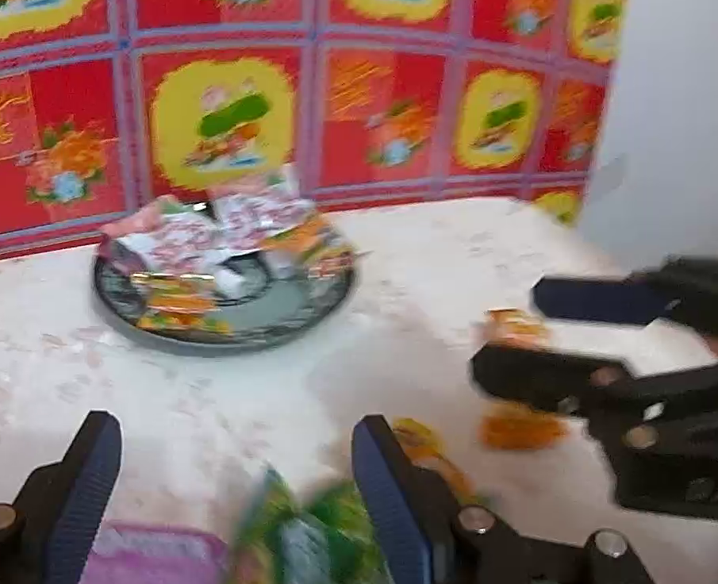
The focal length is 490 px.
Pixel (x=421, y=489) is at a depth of 9 centimeters.
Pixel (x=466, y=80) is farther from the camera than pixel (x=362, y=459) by 32 centimeters.
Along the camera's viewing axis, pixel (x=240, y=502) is 19 centimeters out.
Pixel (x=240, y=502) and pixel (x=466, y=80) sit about 41 centimeters from each other.
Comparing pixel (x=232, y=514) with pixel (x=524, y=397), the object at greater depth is pixel (x=232, y=514).
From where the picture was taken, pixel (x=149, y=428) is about 21 centimeters away.
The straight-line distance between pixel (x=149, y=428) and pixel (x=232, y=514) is 6 centimeters.
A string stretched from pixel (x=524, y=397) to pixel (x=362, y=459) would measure 6 centimeters.
